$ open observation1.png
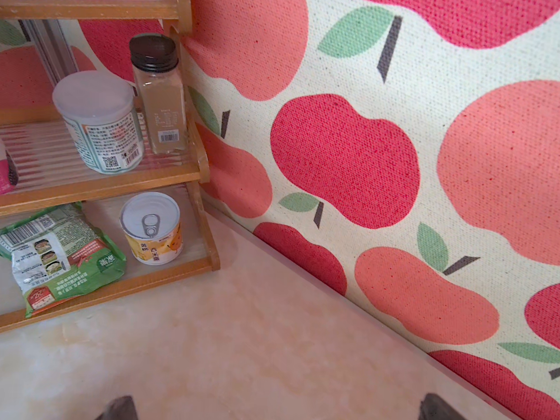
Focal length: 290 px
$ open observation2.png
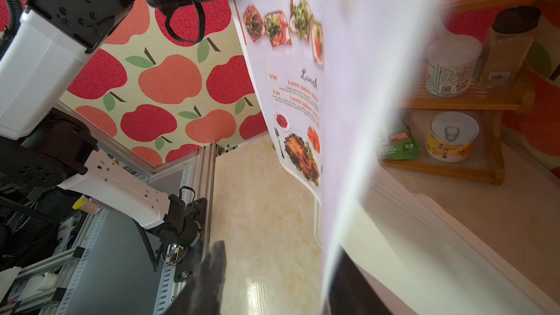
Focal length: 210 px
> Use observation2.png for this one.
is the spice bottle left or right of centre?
right
